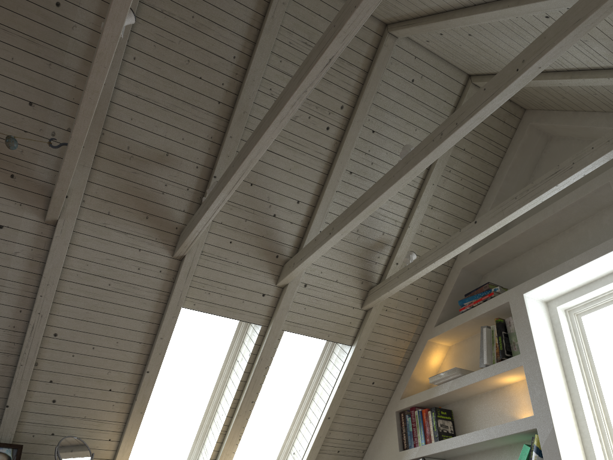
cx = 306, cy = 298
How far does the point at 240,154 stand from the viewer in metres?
2.12

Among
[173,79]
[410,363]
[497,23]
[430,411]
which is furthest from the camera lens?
[410,363]

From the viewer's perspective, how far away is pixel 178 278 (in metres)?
2.70

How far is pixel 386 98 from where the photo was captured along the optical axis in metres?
2.81

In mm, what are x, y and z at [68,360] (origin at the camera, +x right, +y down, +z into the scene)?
(-1209, 314, 2674)

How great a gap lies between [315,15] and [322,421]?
2333 millimetres

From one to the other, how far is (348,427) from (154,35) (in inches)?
101

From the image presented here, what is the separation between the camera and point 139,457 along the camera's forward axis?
3.34 m

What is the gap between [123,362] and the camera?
279 cm

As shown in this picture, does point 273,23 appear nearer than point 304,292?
Yes

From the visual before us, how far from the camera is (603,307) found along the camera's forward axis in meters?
2.81

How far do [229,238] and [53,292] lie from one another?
2.91 feet

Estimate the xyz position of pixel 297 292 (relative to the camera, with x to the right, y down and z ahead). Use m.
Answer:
(-0.05, -0.03, 3.04)

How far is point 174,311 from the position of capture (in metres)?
2.75

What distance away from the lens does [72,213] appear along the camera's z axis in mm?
2391

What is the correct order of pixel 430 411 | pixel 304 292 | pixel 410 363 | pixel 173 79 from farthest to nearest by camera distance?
1. pixel 410 363
2. pixel 430 411
3. pixel 304 292
4. pixel 173 79

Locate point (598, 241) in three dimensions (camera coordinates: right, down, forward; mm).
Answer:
(1558, -306, 2805)

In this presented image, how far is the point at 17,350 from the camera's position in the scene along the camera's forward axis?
8.40 ft

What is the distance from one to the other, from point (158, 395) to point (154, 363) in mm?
488

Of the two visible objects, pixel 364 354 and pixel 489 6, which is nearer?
pixel 489 6

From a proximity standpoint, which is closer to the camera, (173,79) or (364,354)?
(173,79)

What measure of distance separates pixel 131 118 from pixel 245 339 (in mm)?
1398

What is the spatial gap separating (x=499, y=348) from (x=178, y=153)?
1.99m
